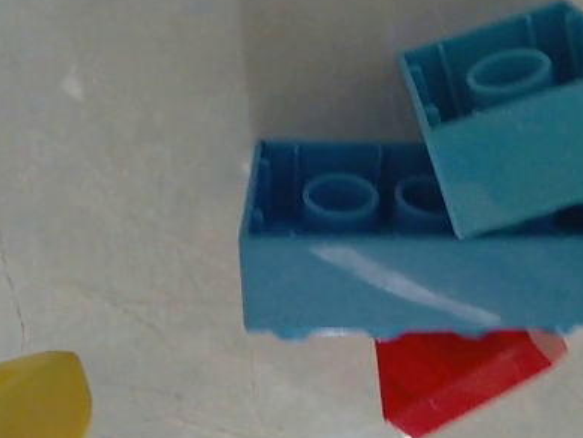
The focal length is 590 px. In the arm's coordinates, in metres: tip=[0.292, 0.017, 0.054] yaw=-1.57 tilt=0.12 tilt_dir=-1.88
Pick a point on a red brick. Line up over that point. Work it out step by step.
Red brick: pixel (468, 375)
Spot straight below the gripper: (372, 349)
Gap right in the image ≈ 0.017 m
Gap up in the image ≈ -0.009 m
Image right, in the arm's axes = (cos(yaw), sin(yaw)) = (cos(-1.57), sin(-1.57)) = (0.001, -1.000)
Image up, in the arm's axes = (-sin(yaw), cos(yaw)) = (1.000, 0.001)
Move = gap right * image right + gap up * image up = 0.017 * (0.001, -1.000) + (-0.009) * (1.000, 0.001) = (-0.009, -0.017) m
Goal = tip + move = (0.292, 0.017) + (-0.009, -0.017) = (0.283, 0.000) m
Length of the move = sqrt((-0.009)^2 + (-0.017)^2) = 0.019 m
Lined up already (within 0.02 m)? 0.019 < 0.02, so yes
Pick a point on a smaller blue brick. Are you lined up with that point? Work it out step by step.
Smaller blue brick: pixel (531, 113)
Spot straight below the gripper: (372, 349)
Gap right in the image ≈ 0.022 m
Gap up in the image ≈ 0.043 m
Image right, in the arm's axes = (cos(yaw), sin(yaw)) = (cos(-1.57), sin(-1.57)) = (0.001, -1.000)
Image up, in the arm's axes = (-sin(yaw), cos(yaw)) = (1.000, 0.001)
Move = gap right * image right + gap up * image up = 0.022 * (0.001, -1.000) + 0.043 * (1.000, 0.001) = (0.043, -0.022) m
Goal = tip + move = (0.292, 0.017) + (0.043, -0.022) = (0.335, -0.005) m
Length of the move = sqrt(0.043^2 + (-0.022)^2) = 0.048 m
Lined up (within 0.02 m)? 0.048 >= 0.02, so no
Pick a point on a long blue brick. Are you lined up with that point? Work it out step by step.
Long blue brick: pixel (441, 255)
Spot straight below the gripper: (372, 349)
Gap right in the image ≈ 0.011 m
Gap up in the image ≈ 0.020 m
Image right, in the arm's axes = (cos(yaw), sin(yaw)) = (cos(-1.57), sin(-1.57)) = (0.001, -1.000)
Image up, in the arm's axes = (-sin(yaw), cos(yaw)) = (1.000, 0.001)
Move = gap right * image right + gap up * image up = 0.011 * (0.001, -1.000) + 0.020 * (1.000, 0.001) = (0.020, -0.011) m
Goal = tip + move = (0.292, 0.017) + (0.020, -0.011) = (0.312, 0.006) m
Length of the move = sqrt(0.020^2 + (-0.011)^2) = 0.023 m
Lined up (within 0.02 m)? 0.023 >= 0.02, so no
